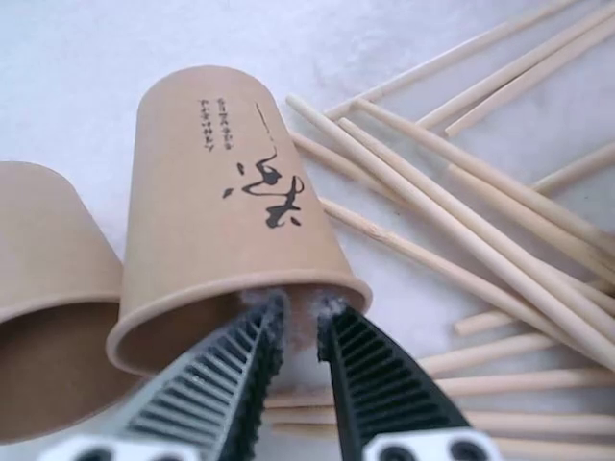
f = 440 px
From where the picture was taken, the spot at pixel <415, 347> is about 14 centimetres away.
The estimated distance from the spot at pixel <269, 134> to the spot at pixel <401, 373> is 7 centimetres.
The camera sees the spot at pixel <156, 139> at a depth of 12 centimetres.
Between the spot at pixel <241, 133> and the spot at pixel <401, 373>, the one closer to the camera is the spot at pixel <401, 373>.
